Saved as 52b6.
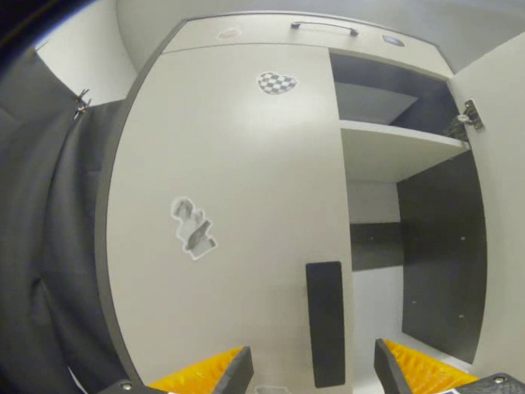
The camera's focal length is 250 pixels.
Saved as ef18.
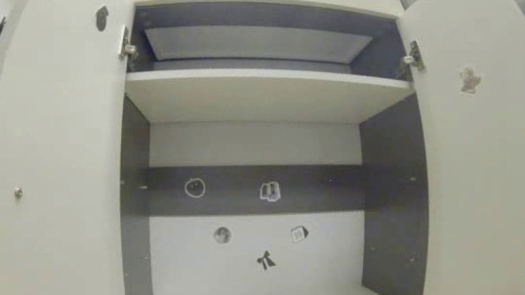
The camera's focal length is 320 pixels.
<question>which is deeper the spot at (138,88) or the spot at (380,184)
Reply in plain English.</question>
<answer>Of the pair the spot at (138,88) and the spot at (380,184), the one farther out is the spot at (380,184).</answer>
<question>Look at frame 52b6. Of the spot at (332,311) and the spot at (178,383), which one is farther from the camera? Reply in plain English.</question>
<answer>Comparing the spot at (332,311) and the spot at (178,383), the more distant object is the spot at (332,311).</answer>
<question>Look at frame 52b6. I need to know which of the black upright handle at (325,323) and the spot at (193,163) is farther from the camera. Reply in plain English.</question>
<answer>Given the black upright handle at (325,323) and the spot at (193,163), the farther one from the lens is the spot at (193,163).</answer>
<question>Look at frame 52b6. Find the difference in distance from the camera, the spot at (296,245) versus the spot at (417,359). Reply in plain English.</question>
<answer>The difference in camera distance, the spot at (296,245) minus the spot at (417,359), is 14.7 centimetres.</answer>
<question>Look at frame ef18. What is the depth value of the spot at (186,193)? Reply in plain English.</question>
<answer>The spot at (186,193) appears at a camera distance of 73.2 centimetres.</answer>
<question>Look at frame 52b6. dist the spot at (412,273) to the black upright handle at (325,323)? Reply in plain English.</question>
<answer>The spot at (412,273) and the black upright handle at (325,323) are 40.1 centimetres apart.</answer>
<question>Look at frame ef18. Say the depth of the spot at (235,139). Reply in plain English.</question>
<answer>By my estimate, the spot at (235,139) is 78.4 centimetres from the camera.</answer>
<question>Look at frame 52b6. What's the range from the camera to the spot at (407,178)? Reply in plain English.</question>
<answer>Looking through the camera, the spot at (407,178) is about 47.6 centimetres away.</answer>
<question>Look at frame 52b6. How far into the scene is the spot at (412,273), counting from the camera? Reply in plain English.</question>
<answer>The spot at (412,273) has a depth from the camera of 44.7 centimetres.</answer>
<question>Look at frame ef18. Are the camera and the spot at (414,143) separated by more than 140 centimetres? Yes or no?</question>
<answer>No</answer>
